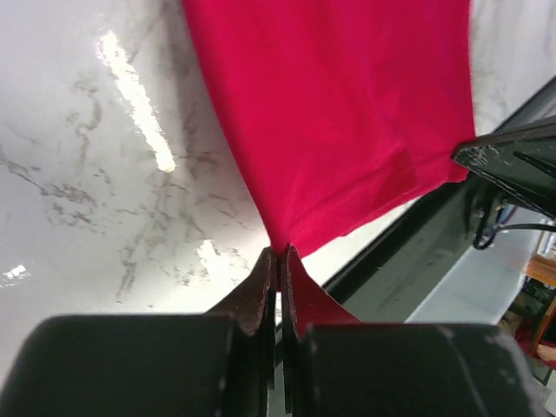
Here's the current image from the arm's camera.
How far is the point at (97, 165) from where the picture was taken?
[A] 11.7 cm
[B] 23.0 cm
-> A
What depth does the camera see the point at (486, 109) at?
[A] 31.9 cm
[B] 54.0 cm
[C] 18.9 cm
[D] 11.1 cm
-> A
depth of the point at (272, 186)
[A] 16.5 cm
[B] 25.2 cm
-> A
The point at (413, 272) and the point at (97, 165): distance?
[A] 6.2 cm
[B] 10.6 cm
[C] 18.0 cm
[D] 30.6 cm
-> D
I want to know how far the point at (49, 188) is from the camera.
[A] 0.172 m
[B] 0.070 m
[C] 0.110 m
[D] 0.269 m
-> C
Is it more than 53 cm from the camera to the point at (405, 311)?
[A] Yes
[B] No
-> B
